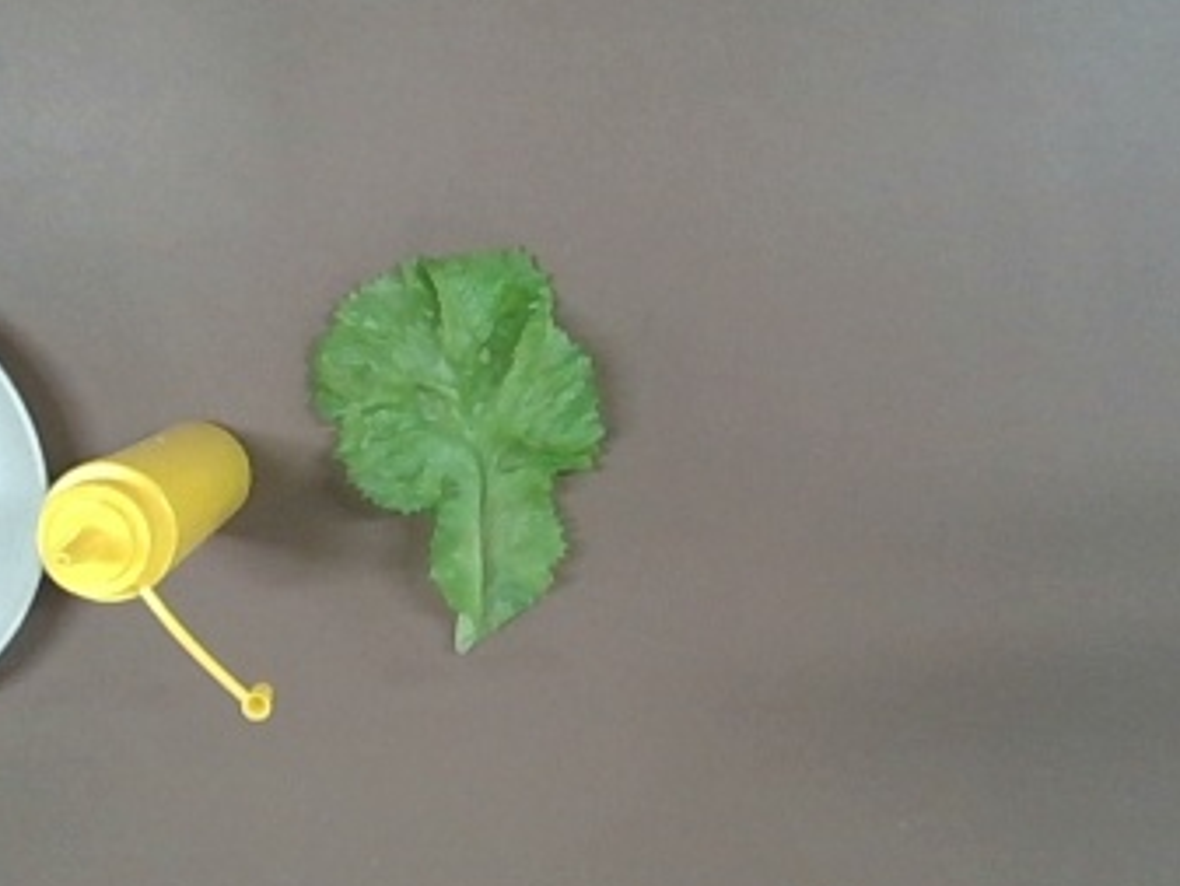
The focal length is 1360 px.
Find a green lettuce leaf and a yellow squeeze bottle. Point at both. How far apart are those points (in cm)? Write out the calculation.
Green lettuce leaf: pixel (453, 386), depth ≈ 56.8 cm
Yellow squeeze bottle: pixel (127, 516), depth ≈ 44.5 cm
Offset in the image plane ≈ 11.4 cm
Depth offset = 56.8 - 44.5 = 12.3 cm
Distance = √(offset in the image plane² + depth offset²) = √(11.4² + 12.3²) = 16.8 cm
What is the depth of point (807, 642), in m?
0.595
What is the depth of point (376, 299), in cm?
57.3
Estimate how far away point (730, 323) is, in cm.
57.8
